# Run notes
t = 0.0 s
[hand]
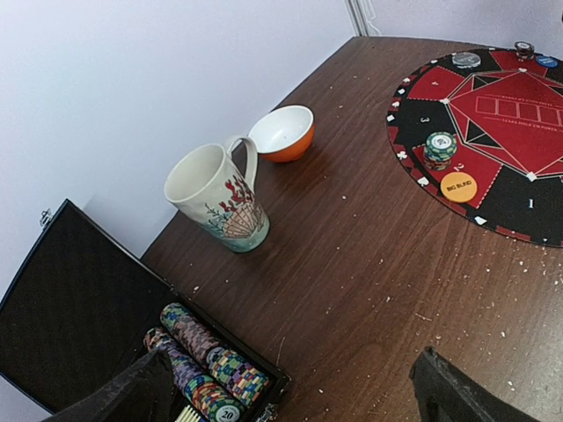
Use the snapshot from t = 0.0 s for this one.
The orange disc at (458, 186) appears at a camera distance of thirty-four centimetres.
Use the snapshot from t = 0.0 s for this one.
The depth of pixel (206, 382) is twenty-eight centimetres.
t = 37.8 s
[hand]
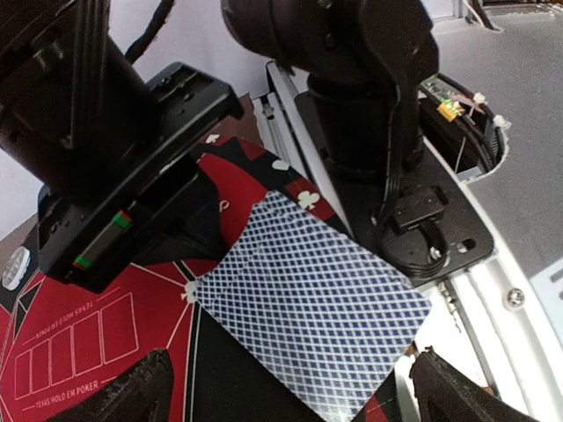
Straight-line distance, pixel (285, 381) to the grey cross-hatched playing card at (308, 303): four centimetres.
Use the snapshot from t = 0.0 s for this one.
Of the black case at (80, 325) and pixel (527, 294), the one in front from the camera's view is pixel (527, 294).
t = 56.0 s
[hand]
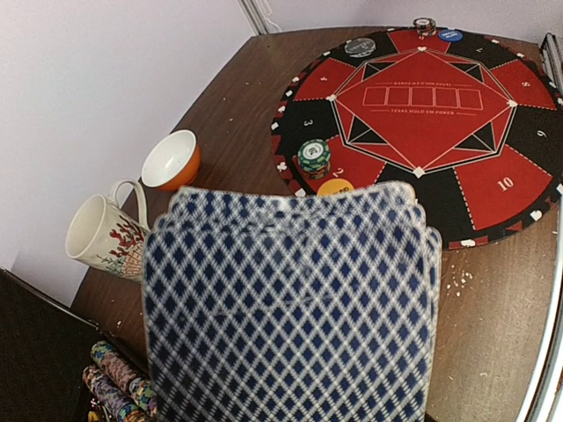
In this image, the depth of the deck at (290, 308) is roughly five centimetres.
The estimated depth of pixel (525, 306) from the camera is twenty-three centimetres.
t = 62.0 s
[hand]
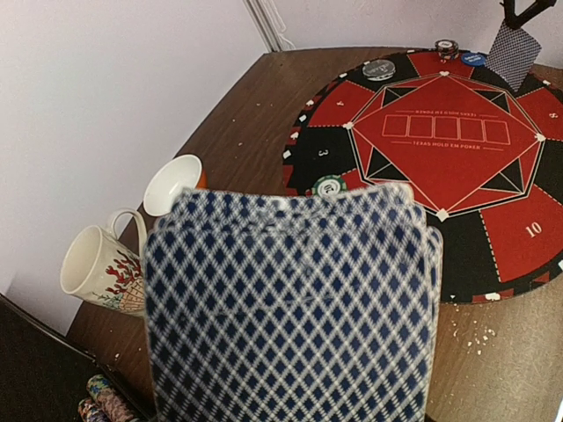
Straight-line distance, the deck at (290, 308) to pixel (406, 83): fifty centimetres.
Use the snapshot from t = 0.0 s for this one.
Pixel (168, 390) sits nine centimetres from the camera.
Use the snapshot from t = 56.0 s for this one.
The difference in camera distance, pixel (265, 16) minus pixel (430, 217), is thirty-nine centimetres.
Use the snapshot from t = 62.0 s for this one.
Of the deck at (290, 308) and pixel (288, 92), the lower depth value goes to the deck at (290, 308).
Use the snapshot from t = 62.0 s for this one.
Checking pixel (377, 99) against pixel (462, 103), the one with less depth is pixel (462, 103).
